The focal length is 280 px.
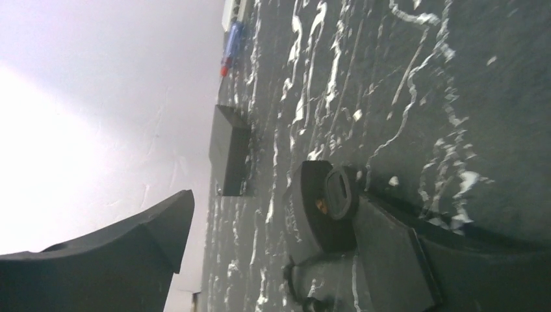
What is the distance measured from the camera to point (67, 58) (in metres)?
0.56

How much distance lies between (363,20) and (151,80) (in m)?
0.57

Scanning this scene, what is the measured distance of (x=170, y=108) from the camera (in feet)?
2.13

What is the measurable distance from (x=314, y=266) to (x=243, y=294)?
0.626 ft

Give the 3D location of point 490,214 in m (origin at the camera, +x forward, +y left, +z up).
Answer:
(0.097, -0.074, -0.019)

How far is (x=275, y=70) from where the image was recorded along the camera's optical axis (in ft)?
1.00

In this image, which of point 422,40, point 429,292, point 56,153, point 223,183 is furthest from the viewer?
point 56,153

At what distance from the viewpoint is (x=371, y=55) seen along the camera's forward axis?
0.527 ft

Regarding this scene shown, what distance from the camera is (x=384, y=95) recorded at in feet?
0.49

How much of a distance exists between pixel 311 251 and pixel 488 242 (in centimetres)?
8.8

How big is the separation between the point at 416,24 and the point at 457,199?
0.08 m

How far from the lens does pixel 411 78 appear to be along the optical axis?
0.435 ft

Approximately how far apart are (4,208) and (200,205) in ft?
1.27

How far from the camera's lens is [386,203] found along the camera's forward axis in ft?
0.38

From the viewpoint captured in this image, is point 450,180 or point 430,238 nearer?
point 430,238

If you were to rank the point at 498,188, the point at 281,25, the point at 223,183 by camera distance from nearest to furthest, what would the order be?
the point at 498,188, the point at 281,25, the point at 223,183

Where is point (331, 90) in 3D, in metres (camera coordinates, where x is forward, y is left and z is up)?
(0.198, -0.039, 0.048)

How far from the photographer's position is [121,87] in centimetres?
60.6

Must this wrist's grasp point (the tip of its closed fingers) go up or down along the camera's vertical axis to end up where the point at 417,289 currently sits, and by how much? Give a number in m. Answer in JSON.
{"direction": "down", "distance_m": 0.020}

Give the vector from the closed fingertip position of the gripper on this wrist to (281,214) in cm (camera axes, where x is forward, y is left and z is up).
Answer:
(11.3, -1.3, -3.4)

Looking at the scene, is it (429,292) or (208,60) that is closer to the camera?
(429,292)

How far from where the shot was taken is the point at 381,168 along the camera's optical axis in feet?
0.48

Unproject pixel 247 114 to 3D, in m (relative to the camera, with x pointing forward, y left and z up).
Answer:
(0.393, 0.040, 0.062)

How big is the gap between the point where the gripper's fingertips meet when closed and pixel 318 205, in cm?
3.7

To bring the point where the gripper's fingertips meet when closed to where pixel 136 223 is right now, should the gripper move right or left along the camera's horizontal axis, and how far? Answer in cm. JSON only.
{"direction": "left", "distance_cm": 4.0}

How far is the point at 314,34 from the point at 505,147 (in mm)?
171
